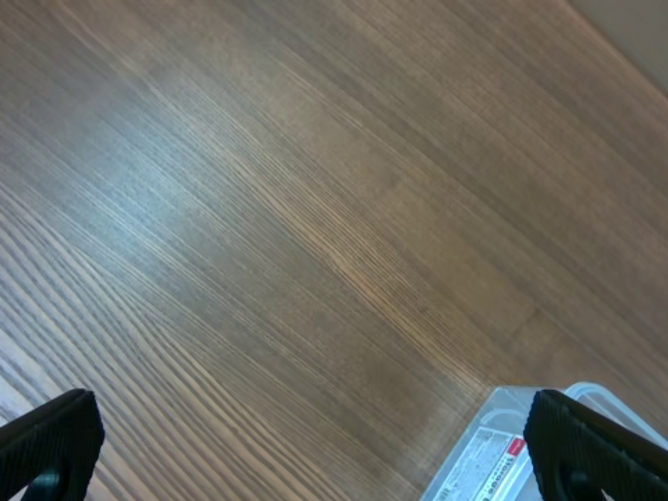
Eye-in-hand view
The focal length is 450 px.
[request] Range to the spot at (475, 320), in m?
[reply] 0.380 metres.
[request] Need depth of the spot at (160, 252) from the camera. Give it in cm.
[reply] 33.4 centimetres.
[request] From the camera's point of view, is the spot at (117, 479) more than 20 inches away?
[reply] No.
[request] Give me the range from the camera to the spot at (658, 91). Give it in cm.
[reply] 47.5 centimetres.
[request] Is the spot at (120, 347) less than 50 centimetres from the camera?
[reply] Yes.
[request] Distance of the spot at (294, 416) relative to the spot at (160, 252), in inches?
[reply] 6.2 inches.
